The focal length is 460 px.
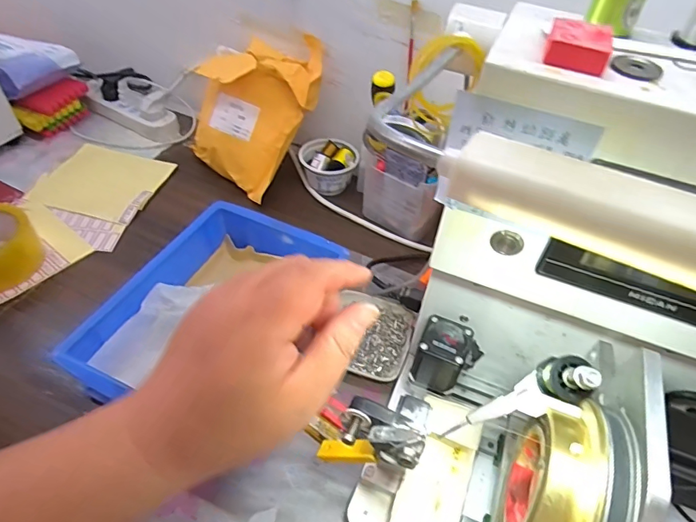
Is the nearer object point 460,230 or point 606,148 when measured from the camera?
point 606,148

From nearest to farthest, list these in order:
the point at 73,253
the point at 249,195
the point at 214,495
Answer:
the point at 214,495 → the point at 73,253 → the point at 249,195

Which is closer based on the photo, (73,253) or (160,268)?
(160,268)

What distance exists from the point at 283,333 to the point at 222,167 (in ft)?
1.730

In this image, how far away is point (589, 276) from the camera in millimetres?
276

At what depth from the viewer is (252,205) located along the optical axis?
2.226 ft

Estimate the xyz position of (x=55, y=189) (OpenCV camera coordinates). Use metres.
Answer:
(-0.413, -0.102, 0.665)

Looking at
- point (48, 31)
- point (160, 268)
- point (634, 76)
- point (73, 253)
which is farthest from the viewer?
point (48, 31)

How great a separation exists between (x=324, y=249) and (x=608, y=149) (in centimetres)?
33.2

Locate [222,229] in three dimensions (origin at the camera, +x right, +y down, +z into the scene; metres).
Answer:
(-0.149, -0.038, 0.555)

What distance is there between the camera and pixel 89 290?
57.3 centimetres

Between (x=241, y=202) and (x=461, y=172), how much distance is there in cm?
58.4

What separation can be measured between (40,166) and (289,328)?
2.290ft

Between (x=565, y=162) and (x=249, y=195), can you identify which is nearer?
(x=565, y=162)

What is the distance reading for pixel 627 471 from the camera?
0.232 meters

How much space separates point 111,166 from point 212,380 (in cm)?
58.9

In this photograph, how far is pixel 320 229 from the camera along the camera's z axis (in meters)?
0.645

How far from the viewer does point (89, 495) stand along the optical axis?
214 millimetres

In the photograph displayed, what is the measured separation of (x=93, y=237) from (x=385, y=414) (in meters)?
0.481

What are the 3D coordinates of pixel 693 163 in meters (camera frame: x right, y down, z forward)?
(0.166, -0.047, 0.215)

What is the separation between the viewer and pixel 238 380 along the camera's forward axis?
196mm

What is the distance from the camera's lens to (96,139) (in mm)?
755

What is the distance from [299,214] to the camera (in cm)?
64.6
